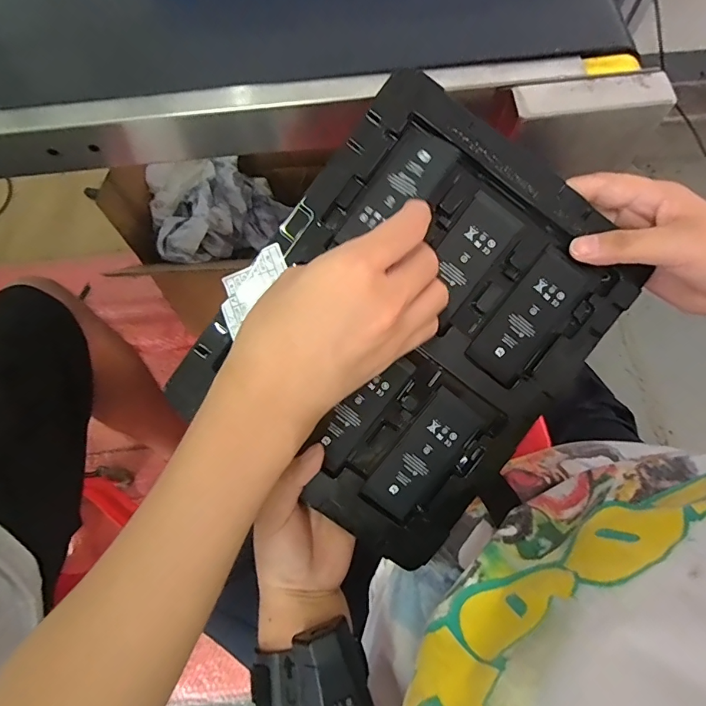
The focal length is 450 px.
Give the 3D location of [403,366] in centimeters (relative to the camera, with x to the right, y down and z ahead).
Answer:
(3.5, 1.0, 30.7)

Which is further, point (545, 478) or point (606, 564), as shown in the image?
point (545, 478)

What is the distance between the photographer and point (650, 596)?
0.17 metres

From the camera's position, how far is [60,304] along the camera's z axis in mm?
643

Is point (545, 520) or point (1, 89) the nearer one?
point (545, 520)

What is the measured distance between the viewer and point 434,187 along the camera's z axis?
0.971 feet

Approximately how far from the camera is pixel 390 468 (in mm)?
314

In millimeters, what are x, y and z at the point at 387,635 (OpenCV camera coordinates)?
(26, 211, 334)

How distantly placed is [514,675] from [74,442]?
1.898 ft

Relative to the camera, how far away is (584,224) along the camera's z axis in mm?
299

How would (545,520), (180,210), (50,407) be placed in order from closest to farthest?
(545,520) → (50,407) → (180,210)

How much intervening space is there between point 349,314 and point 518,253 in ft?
0.50

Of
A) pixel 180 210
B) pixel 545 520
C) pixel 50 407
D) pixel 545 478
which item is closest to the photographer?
pixel 545 520

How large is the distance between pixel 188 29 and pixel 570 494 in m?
0.75

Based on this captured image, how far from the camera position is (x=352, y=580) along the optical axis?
15.12 inches

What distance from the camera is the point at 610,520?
0.24m

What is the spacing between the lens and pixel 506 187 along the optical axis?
0.30 m

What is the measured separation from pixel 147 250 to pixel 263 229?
0.22 metres

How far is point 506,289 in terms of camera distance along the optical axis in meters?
0.30

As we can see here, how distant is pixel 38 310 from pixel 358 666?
1.992 feet

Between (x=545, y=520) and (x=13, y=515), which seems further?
(x=13, y=515)

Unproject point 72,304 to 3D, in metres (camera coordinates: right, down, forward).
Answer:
(-0.416, -0.072, 0.664)

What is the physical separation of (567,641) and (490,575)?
0.283 feet
